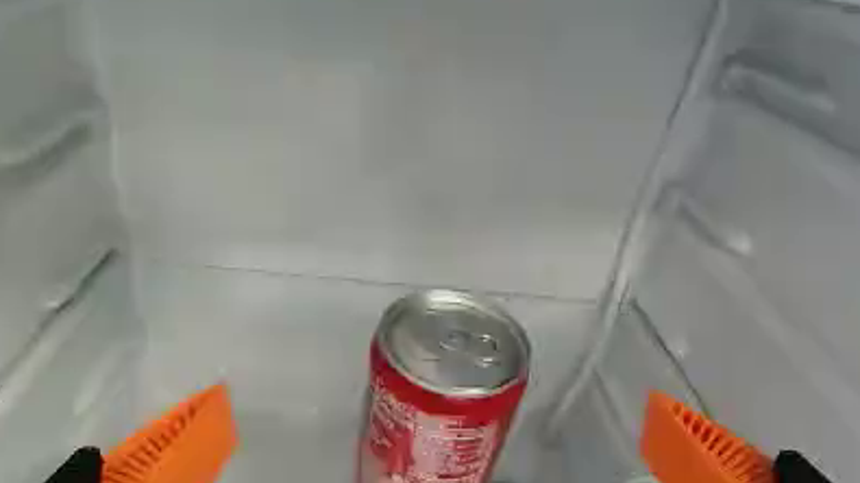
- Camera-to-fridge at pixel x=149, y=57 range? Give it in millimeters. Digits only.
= 311
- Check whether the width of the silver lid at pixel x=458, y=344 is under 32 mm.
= No
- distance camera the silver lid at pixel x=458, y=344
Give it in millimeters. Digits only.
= 185
